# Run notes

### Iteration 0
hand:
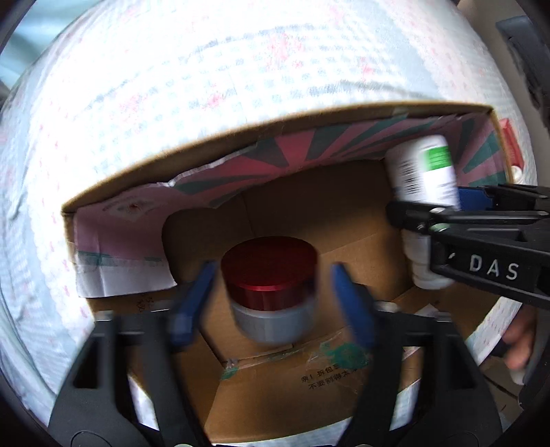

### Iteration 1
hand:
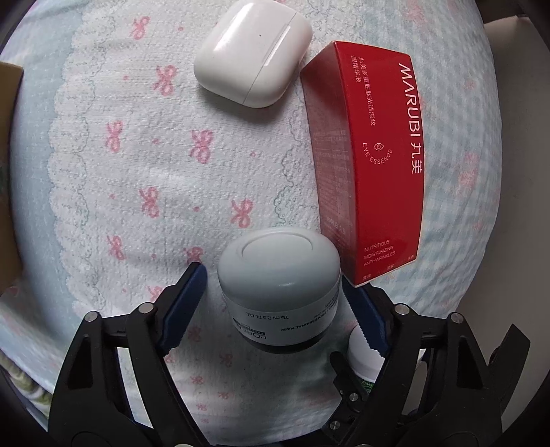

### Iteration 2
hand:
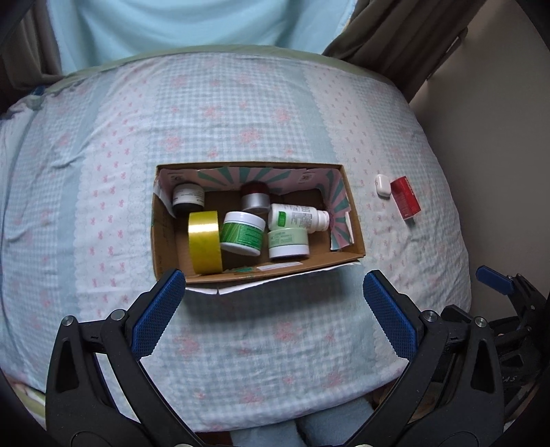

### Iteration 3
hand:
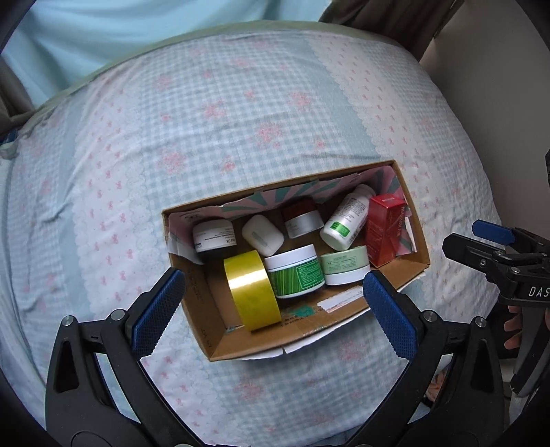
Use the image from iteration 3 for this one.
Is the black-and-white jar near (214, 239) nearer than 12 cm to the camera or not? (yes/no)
No.

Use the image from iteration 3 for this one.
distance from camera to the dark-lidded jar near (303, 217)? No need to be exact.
Estimated at 28 cm.

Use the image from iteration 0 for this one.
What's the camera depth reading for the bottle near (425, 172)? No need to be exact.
About 11 cm.

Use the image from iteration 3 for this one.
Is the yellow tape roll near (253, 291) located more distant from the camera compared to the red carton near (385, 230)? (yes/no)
No.

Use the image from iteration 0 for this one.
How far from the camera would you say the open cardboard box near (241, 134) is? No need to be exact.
About 7 cm from the camera.

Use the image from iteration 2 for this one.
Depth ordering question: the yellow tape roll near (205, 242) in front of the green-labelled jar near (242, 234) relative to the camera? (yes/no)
Yes.

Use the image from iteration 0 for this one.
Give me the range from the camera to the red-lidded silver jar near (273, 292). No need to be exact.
Approximately 9 cm.

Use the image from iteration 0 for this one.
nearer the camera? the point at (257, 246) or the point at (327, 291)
Pretty sure it's the point at (257, 246).

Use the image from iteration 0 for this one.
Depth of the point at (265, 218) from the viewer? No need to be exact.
The point at (265, 218) sits about 17 cm away.

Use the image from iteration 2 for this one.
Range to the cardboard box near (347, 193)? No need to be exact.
Its depth is about 35 cm.

